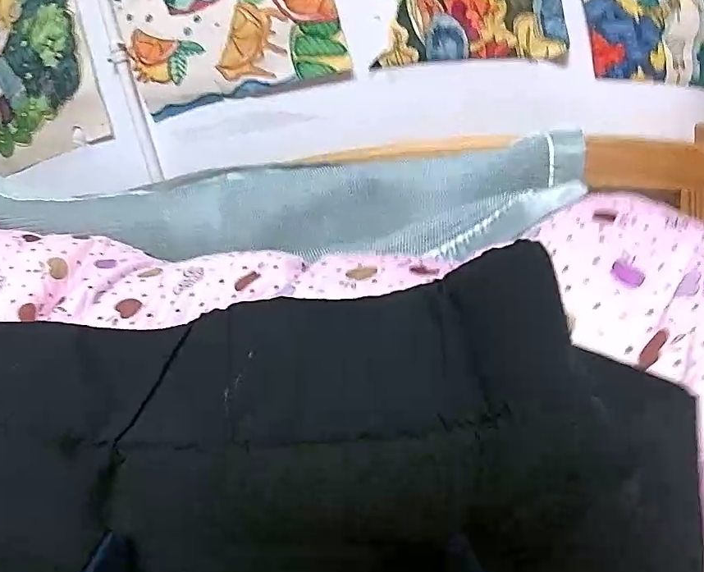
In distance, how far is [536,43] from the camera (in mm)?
514

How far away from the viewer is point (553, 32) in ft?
1.657

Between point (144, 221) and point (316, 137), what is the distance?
225 mm

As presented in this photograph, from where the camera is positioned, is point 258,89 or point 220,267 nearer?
point 220,267

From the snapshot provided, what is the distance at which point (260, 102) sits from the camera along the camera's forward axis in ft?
1.907

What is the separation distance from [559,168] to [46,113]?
0.645 meters

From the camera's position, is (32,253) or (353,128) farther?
(353,128)

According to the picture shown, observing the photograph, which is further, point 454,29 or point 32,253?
point 454,29

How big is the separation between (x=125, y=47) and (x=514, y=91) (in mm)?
470

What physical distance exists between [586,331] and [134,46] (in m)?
0.609

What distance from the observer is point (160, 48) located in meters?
0.558

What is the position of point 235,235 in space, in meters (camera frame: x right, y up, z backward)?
(-0.110, 0.051, -0.481)

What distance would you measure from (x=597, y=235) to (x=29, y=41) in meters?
0.722

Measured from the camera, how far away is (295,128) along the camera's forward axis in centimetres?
59.2

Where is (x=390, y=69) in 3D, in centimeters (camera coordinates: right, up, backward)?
(5.0, 25.3, -55.1)

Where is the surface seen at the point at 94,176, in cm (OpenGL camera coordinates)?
(-34.9, 17.1, -63.9)

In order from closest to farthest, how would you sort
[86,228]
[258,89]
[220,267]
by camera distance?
[220,267]
[86,228]
[258,89]

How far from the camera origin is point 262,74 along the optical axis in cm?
56.7

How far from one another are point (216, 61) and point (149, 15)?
11.4 centimetres

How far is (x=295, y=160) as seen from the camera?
23.82 inches

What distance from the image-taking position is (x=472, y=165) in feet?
1.506

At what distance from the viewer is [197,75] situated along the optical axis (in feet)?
1.872

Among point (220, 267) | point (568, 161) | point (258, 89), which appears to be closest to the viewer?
point (220, 267)
